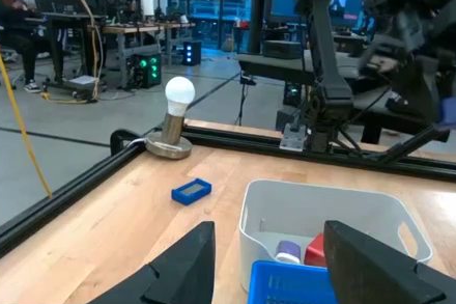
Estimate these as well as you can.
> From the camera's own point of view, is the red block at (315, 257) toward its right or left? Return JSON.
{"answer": "right"}
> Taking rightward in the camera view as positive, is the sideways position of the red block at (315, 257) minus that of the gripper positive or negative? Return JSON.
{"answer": "positive"}
